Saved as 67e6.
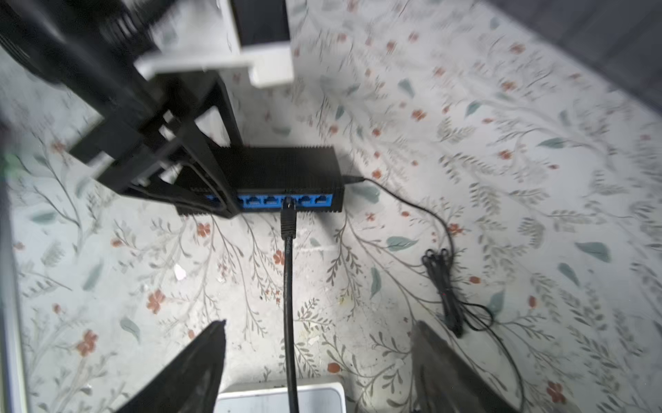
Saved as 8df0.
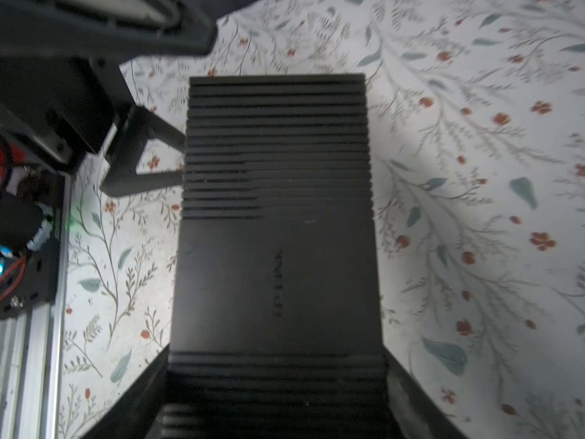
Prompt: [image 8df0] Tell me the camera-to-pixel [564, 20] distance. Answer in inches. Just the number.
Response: 12.5

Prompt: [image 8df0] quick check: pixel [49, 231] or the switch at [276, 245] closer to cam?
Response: switch at [276, 245]

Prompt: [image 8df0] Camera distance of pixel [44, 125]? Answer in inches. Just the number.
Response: 4.4

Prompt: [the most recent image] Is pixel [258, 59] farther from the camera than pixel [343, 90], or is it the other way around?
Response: pixel [258, 59]

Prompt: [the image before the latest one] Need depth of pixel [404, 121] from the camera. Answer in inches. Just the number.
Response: 11.7

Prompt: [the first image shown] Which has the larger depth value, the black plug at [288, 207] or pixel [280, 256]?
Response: pixel [280, 256]

